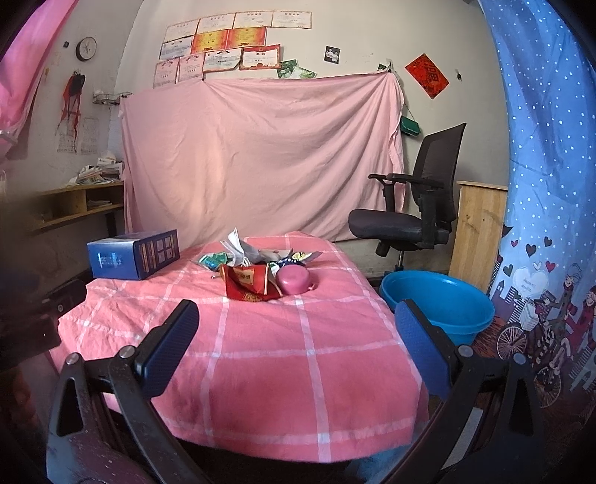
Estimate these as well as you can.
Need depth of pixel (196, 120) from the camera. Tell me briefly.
I'd say 4.1 ft.
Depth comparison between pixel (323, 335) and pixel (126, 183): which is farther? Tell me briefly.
Pixel (126, 183) is the more distant one.
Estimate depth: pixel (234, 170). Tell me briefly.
Roughly 4.4 ft from the viewpoint.
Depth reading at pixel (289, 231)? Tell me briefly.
4.7 ft.
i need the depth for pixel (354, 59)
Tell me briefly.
I'd estimate 4.0 ft.
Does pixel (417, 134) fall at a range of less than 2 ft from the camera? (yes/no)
no
